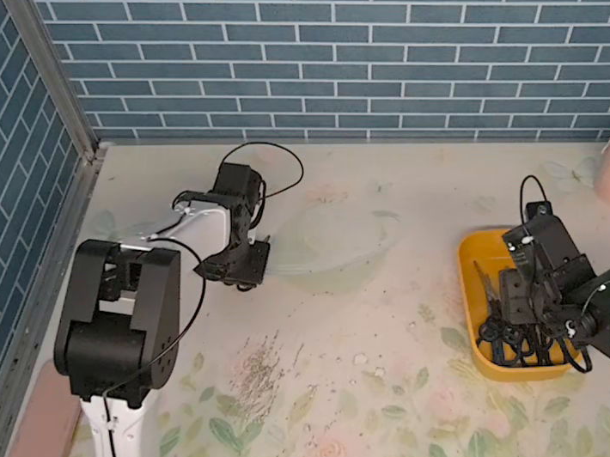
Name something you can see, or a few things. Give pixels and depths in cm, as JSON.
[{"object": "pink pencil case", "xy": [32, 454], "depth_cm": 86.8}]
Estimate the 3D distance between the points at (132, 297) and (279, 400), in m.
0.38
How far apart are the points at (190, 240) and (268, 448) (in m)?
0.36
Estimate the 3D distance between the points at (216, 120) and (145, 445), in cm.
74.5
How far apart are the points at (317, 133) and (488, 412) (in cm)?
62.2
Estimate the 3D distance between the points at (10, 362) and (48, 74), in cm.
49.5
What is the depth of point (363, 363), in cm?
94.4
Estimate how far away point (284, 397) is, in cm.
91.1
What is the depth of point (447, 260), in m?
1.08
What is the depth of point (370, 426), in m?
0.88
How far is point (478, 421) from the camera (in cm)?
89.3
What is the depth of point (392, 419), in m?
0.89
